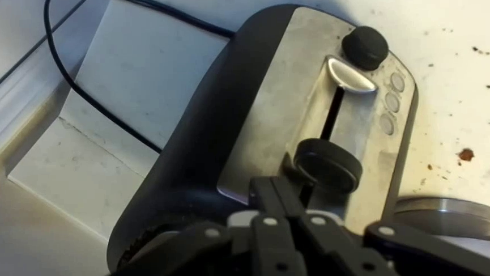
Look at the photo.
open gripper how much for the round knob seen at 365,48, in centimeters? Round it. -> The real-world width of the round knob seen at 365,48 is close to 3 centimeters.
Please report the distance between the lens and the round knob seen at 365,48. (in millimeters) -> Seen from the camera, the round knob seen at 365,48 lies at a depth of 254 millimeters.
